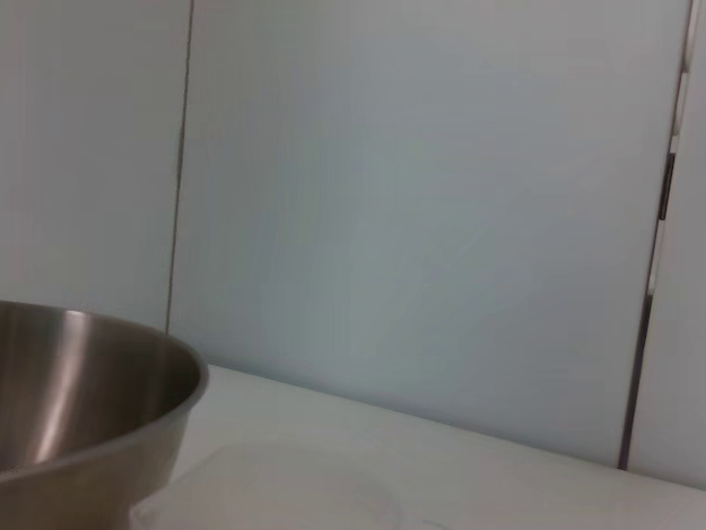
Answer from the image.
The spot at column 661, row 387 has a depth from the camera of 46.6 centimetres.
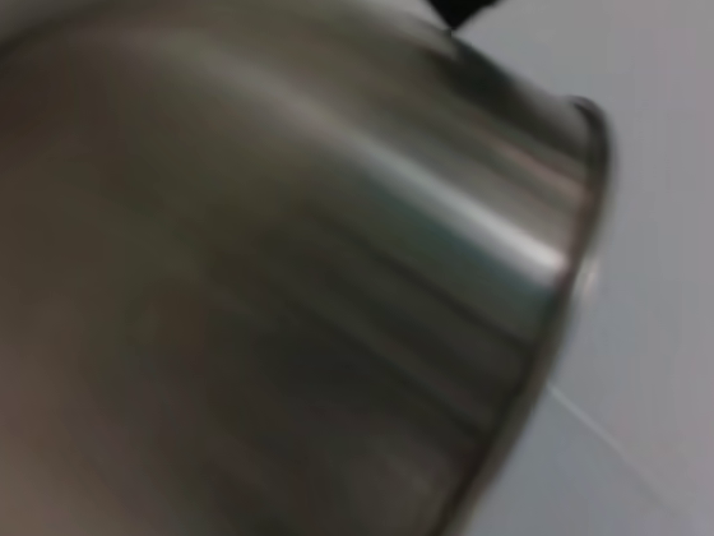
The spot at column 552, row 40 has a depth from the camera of 72.0 centimetres.
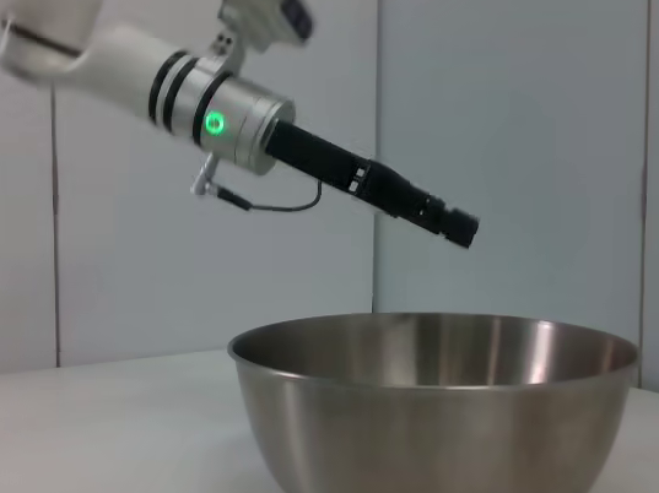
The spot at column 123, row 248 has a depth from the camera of 85.5 centimetres.
